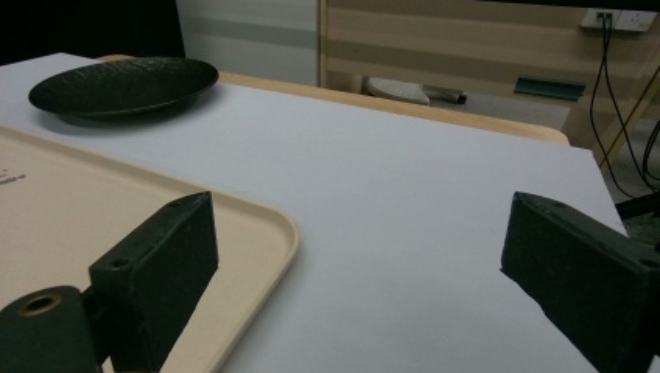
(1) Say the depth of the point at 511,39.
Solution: I'd estimate 45.6 inches.
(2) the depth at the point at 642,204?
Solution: Close to 41.9 inches.
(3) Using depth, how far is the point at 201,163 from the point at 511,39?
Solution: ~48.7 inches
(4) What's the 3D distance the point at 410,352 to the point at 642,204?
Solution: approx 51.5 inches
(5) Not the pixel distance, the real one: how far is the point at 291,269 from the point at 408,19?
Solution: That's roughly 50.2 inches.
